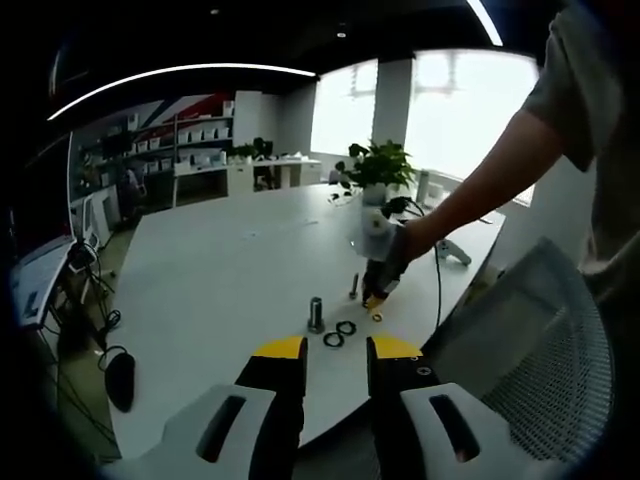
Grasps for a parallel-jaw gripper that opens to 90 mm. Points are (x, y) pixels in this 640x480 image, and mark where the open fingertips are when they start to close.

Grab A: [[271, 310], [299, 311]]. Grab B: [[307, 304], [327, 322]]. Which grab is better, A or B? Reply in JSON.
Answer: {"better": "B", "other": "misses"}

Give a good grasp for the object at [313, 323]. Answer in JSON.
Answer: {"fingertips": [[298, 311], [333, 314]]}

